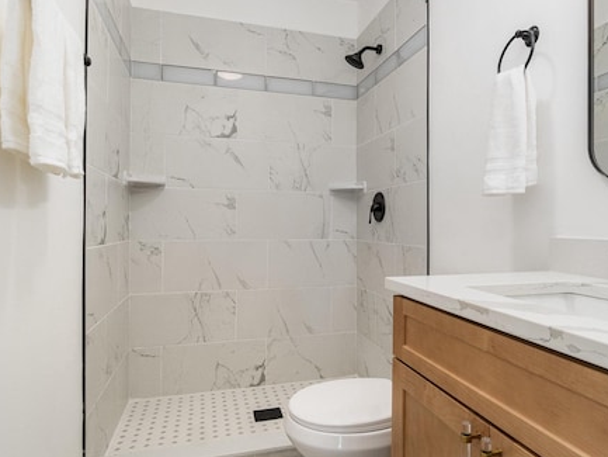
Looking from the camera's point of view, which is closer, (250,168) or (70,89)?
(70,89)

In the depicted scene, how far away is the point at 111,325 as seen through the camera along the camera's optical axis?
2.02 metres

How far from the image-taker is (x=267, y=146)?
2557mm

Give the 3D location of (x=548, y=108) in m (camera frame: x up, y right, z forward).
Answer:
(0.36, 0.73, 1.16)

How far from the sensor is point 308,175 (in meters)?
2.61

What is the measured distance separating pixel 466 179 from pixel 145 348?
1953 mm

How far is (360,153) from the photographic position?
2.62 m

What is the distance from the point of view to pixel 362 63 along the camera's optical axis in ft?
8.22

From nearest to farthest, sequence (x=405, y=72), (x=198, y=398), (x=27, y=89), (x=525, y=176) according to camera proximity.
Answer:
(x=27, y=89)
(x=525, y=176)
(x=405, y=72)
(x=198, y=398)

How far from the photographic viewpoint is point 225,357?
99.4 inches

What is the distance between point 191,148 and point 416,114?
1305 millimetres

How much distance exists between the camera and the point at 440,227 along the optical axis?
5.63ft

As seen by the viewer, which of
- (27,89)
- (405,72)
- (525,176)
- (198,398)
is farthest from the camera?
(198,398)

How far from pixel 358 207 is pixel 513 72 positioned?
1.53m

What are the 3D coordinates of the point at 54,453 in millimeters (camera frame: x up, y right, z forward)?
(-669, -738, 1340)

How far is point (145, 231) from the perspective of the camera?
7.92 ft

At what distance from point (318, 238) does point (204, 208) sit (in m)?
0.71

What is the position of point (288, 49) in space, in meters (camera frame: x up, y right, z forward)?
(1.11, -0.09, 2.56)

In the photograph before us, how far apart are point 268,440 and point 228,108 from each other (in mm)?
1784

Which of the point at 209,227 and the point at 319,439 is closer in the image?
the point at 319,439

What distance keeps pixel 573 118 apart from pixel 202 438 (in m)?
1.96

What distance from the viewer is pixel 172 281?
96.7 inches

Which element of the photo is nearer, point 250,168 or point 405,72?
point 405,72
